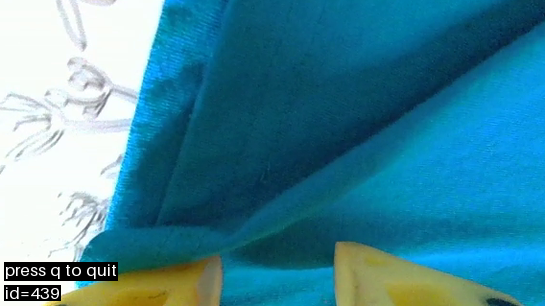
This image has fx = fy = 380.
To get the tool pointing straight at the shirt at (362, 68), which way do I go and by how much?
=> 1.9 centimetres to the right; 4.7 centimetres up.
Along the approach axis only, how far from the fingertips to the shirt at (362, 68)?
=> 1.2 centimetres.
